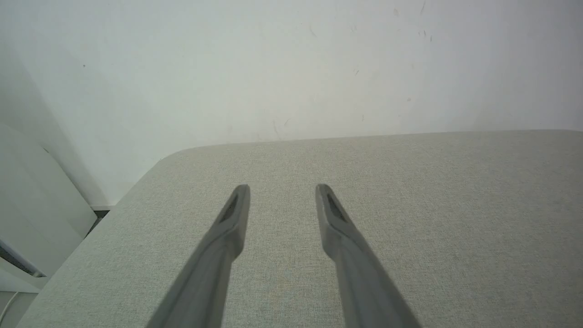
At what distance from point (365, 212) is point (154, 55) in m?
0.666

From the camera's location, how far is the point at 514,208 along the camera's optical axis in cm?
28.1

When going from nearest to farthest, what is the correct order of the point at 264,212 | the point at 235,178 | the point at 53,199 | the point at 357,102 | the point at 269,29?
the point at 264,212 < the point at 235,178 < the point at 269,29 < the point at 357,102 < the point at 53,199

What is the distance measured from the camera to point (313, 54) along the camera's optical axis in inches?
23.20

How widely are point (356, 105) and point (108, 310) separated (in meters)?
0.659

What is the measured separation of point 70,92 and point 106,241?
630 millimetres

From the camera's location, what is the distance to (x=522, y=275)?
0.217 m

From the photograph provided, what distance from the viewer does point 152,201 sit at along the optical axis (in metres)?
0.390

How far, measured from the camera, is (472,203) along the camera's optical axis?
0.967 feet

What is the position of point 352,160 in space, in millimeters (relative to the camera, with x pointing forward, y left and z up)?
(417, -116, -5)

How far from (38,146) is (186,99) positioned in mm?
560

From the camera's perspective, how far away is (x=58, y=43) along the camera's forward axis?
1.965ft

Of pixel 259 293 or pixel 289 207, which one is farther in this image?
pixel 289 207

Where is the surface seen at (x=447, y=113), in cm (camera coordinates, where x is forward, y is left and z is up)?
(65.8, -46.7, 13.1)

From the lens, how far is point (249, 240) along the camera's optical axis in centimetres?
28.3

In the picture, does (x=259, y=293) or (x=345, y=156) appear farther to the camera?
(x=345, y=156)

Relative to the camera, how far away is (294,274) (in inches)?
9.58

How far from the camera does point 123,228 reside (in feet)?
1.122

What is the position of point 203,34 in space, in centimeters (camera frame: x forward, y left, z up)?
(57.7, 22.3, 32.0)

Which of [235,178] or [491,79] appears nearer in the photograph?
[235,178]

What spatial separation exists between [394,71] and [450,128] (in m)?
0.265

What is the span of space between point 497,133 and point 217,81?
707mm

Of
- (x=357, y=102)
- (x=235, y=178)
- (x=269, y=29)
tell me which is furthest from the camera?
(x=357, y=102)
